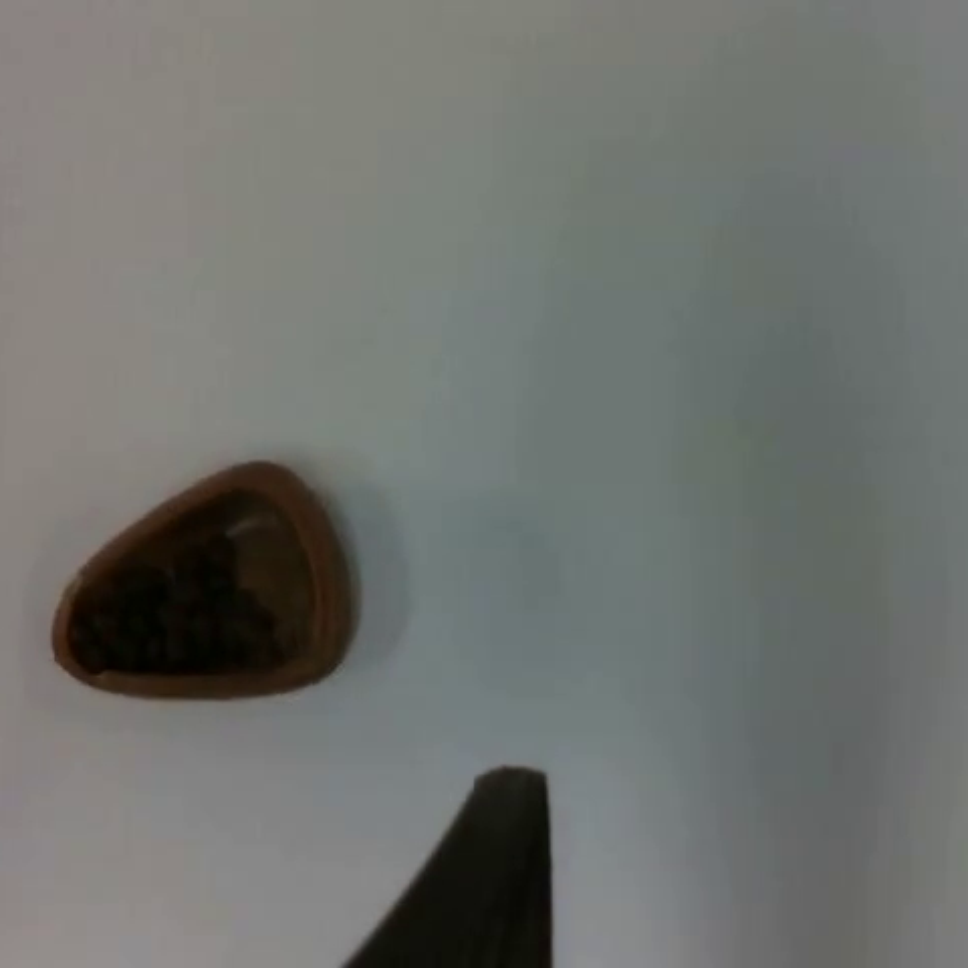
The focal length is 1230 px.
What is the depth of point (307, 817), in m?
0.400
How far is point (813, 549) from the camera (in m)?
0.409
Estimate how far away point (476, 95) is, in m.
0.446
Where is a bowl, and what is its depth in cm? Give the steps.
Position in the image: (291, 565)
Edges: (59, 603), (345, 567)
Apparent size = sqrt((345 - 59)^2 + (603 - 567)^2) = 288 px
Physical size ≈ 9.3 cm
Depth = focal length * physical size / apparent size = 1230 * 9.3 / 288 = 39.7 cm
